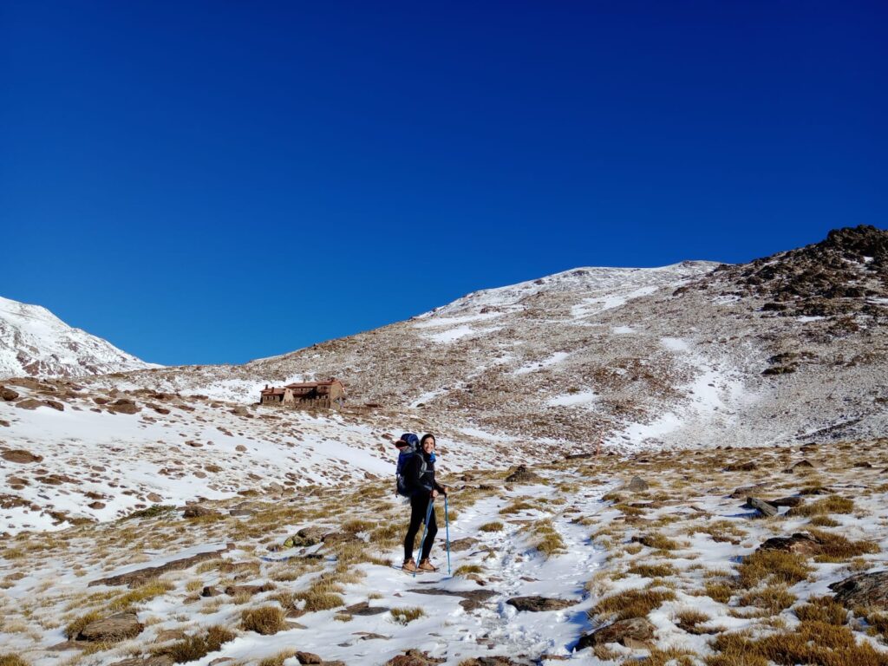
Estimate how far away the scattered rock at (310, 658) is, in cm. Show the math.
Edge pixels: (296, 658), (321, 658)
Actual size ≈ 32.8 cm
Size in pixels = 321 - 296 = 25 px
Focal length ≈ 520 px
Depth = focal length × actual size / size in pixels = 520 × 32.8 / 25 = 682.2 cm
